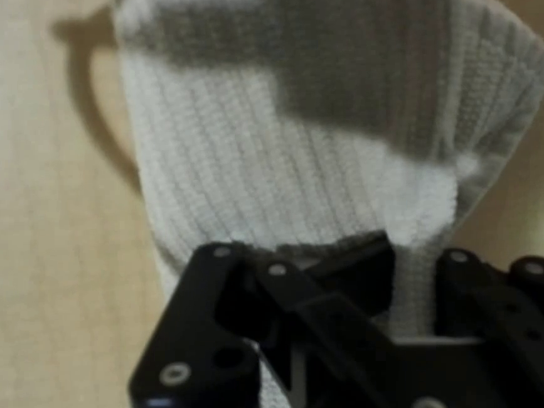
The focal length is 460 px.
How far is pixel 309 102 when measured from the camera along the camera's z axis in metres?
0.13

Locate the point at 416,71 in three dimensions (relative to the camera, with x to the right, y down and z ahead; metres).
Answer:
(0.039, -0.036, 0.122)

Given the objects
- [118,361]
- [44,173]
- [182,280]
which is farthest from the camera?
[118,361]

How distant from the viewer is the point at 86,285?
153 mm

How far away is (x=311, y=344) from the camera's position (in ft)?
0.31

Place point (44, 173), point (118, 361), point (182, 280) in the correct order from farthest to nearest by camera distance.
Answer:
point (118, 361), point (44, 173), point (182, 280)

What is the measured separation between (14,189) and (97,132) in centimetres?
2.8

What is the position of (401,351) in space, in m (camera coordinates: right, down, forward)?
(0.024, 0.027, 0.083)

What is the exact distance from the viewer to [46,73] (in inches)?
5.19

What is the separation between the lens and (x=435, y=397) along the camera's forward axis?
2.74 inches

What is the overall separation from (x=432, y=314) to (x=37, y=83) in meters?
0.12

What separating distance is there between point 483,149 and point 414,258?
0.04m

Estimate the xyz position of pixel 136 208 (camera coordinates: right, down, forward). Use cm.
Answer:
(-4.2, 0.1, 14.9)

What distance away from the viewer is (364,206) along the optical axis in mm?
136

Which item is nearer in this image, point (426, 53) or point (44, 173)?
point (426, 53)

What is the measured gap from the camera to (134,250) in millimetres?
153

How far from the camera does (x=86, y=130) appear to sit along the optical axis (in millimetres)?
139

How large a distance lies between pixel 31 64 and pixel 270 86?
6.4 centimetres

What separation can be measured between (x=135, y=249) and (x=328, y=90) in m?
0.08

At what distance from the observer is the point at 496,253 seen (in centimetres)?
19.2

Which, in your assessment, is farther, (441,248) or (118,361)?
(118,361)

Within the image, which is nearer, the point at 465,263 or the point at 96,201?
the point at 465,263

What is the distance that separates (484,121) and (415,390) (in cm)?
8.7
